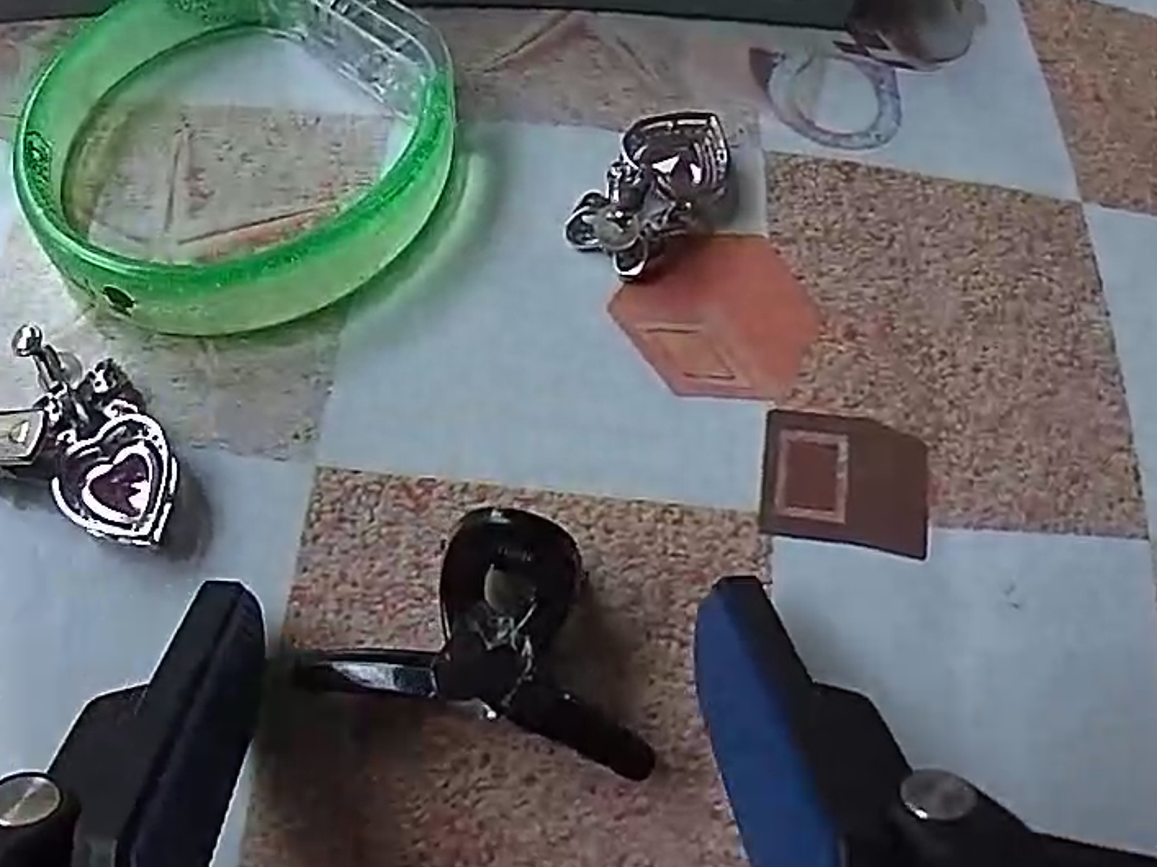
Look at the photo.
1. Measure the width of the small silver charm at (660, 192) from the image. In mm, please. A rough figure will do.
18
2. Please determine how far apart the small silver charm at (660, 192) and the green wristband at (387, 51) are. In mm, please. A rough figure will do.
50
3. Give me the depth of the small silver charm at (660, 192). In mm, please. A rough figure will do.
155
